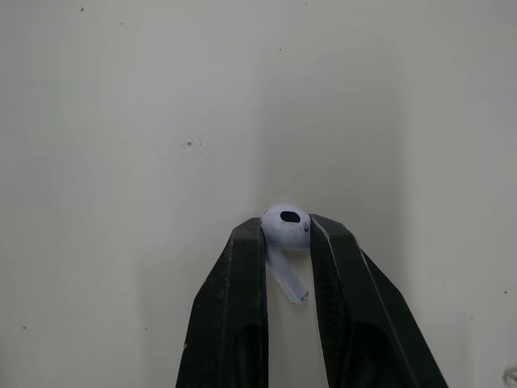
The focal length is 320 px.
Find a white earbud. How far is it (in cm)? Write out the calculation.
Pixel: (284, 229)
Edges: (283, 290), (286, 204)
Size in pixels = √((286 − 283)² + (290 − 204)²) = 86 px
True size ≈ 2.6 cm
Depth = focal length × true size ÷ size in pixels = 320 × 2.6 ÷ 86 = 9.7 cm
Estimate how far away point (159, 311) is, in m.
0.099
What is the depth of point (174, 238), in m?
0.099
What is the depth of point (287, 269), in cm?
9.5
